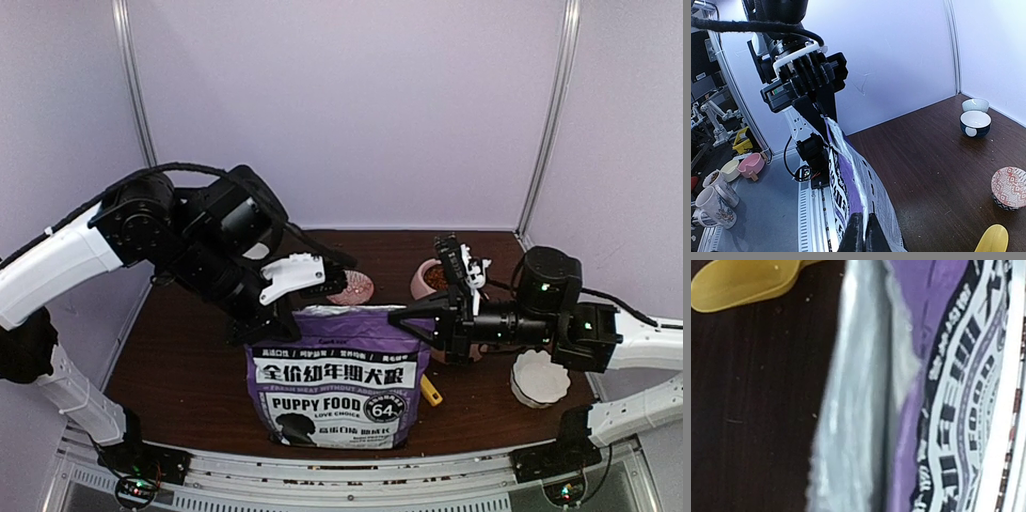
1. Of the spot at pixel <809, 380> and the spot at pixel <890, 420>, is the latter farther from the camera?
no
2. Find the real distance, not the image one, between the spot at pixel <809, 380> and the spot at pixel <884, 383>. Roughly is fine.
~12 in
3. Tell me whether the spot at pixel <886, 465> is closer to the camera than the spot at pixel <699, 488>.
yes
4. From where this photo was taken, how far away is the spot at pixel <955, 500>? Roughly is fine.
~6 in
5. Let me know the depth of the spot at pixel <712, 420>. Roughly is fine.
~15 in
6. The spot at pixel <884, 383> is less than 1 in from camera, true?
no
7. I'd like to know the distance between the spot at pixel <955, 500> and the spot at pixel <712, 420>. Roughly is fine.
~12 in
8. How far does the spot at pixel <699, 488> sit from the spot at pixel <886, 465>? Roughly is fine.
~15 in
